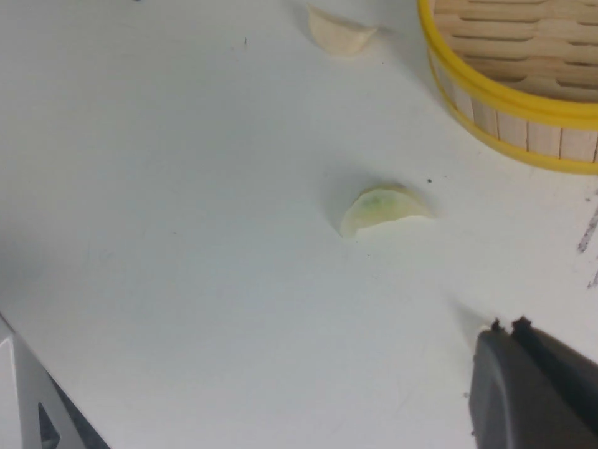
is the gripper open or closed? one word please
open

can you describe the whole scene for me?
a white tabletop has a pale dumpling near the top and a greenish one near the middle. a round steamer with a yellow rim and a slatted base sits in the top right corner. a dark gripper finger pokes in at the bottom right, and a grey and black part shows at the bottom left.

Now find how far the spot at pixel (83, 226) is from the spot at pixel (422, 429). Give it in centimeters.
About 32.3 cm

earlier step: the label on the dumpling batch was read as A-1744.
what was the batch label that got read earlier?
the batch label was A-1744.

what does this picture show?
it shows dumplings on a white table next to a yellow-rimmed steamer, with parts of a gripper at the edges.

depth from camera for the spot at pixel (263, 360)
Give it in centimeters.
About 37.7 cm

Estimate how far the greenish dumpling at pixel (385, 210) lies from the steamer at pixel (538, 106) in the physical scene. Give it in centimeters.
About 11.3 cm

